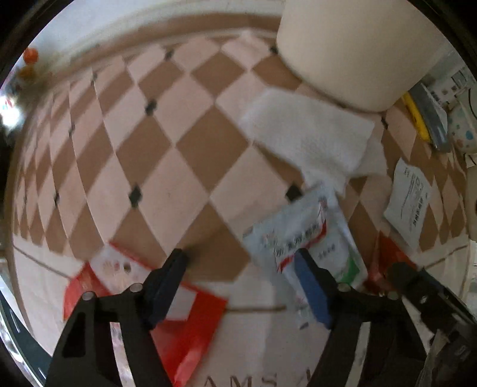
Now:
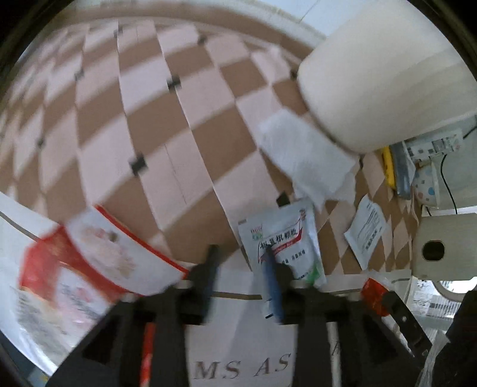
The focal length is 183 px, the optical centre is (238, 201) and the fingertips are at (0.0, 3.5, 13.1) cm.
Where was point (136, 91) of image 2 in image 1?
[119, 127]
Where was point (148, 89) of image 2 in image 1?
[129, 120]
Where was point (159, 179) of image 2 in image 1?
[156, 205]
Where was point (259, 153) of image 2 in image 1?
[253, 147]
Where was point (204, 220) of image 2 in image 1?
[208, 237]
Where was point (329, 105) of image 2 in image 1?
[322, 67]
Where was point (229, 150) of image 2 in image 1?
[218, 155]
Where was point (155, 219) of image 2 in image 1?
[160, 245]
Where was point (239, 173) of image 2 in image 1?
[235, 176]
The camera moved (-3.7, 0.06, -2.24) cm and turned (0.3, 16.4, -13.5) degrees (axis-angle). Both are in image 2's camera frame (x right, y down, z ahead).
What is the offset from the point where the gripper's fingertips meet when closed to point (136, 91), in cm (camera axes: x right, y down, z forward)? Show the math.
In image 1: (119, 127)
Lens distortion: noticeable, but triangulation still works here
With the camera's turn undone = (119, 127) rotated by (-0.3, -16.4, 13.5) degrees = (55, 69)
Disparity in x = 55 − 136 = -81 px
Pixels from centre = 55 − 238 = -183 px
Depth = (focal length × move right − pixels from centre × move ahead) ÷ disparity = (183 × (-3.7) − (-183) × (-2.24)) ÷ (-81) = (-677.1 − 409.92) ÷ (-81) = -1087.02 ÷ (-81) = 13.4 cm
Right of the camera ≈ -10.1 cm
Down from the camera ≈ -10.8 cm
From the fingertips = (right, down, depth) − fingertips = (-10.1, -10.8, 13.4) − (0.0, 3.5, 13.1) = (-10.1, -14.3, 0.3) cm
If I closed now, would that point be between the fingertips? no
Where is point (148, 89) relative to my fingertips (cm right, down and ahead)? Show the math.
In image 1: (129, 120)
Lens distortion: noticeable, but triangulation still works here
With the camera's turn undone = (129, 120) rotated by (-0.3, -16.4, 13.5) degrees = (72, 66)
Disparity in x = 72 − 148 = -76 px
Pixels from centre = 72 − 238 = -166 px
Depth = (focal length × move right − pixels from centre × move ahead) ÷ disparity = (183 × (-3.7) − (-166) × (-2.24)) ÷ (-76) = (-677.1 − 371.84) ÷ (-76) = -1048.94 ÷ (-76) = 13.8 cm
Right of the camera ≈ -8.9 cm
Down from the camera ≈ -11.1 cm
From the fingertips = (right, down, depth) − fingertips = (-8.9, -11.1, 13.8) − (0.0, 3.5, 13.1) = (-8.9, -14.6, 0.7) cm
If I closed now, would that point be between the fingertips? no
